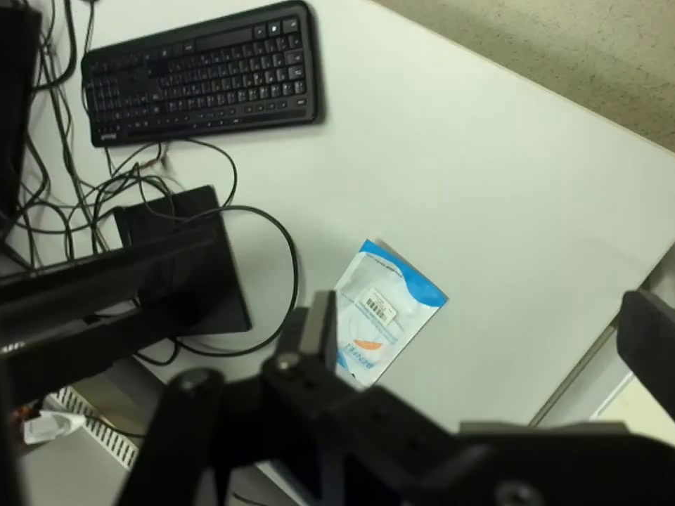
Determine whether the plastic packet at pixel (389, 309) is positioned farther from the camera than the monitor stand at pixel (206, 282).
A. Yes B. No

B. No

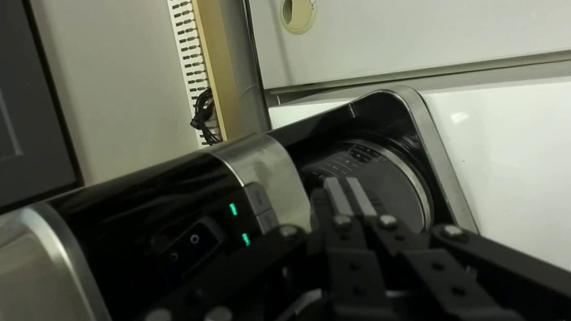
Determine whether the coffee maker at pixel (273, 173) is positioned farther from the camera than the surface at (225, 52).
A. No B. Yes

A. No

